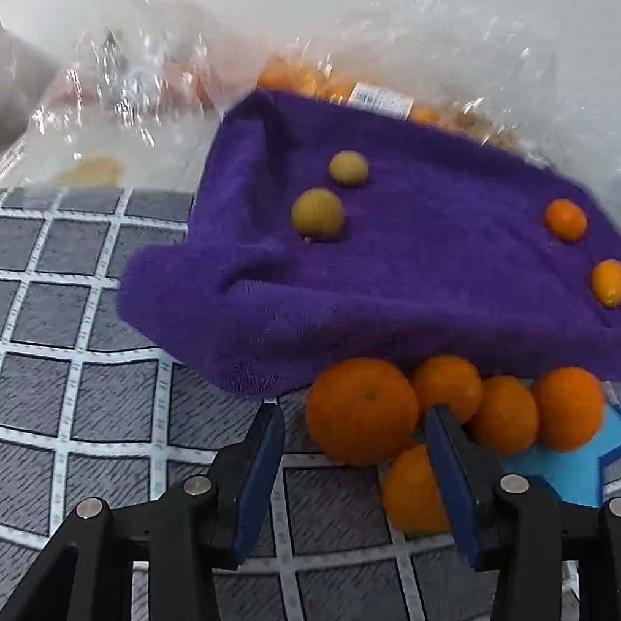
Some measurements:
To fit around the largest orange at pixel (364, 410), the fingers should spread 4.0 cm.
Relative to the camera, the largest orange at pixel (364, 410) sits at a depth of 12.2 cm.
